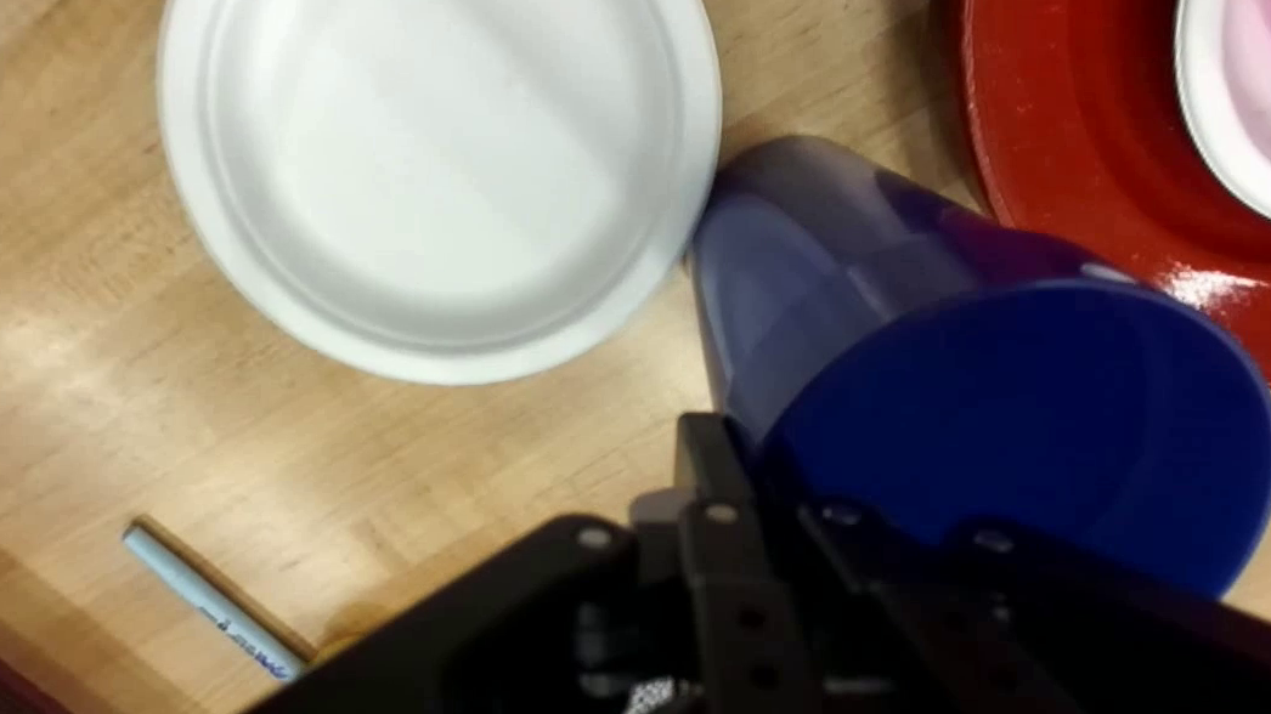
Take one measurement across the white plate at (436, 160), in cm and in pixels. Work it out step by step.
Actual span ≈ 15.4 cm
Edges: (168, 163), (717, 163)
Span in the image = 717 − 168 = 549 px
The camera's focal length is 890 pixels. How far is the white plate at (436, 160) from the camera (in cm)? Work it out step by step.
Distance from the camera = focal length × actual span ÷ span in the image = 890 × 15.4 ÷ 549 = 25.0 cm
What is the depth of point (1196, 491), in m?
0.166
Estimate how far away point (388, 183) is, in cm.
26.3
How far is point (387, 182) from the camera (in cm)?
26.3
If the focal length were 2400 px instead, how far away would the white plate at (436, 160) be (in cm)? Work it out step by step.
Distance from the camera = focal length × actual span ÷ span in the image = 2400 × 15.4 ÷ 549 = 67.3 cm
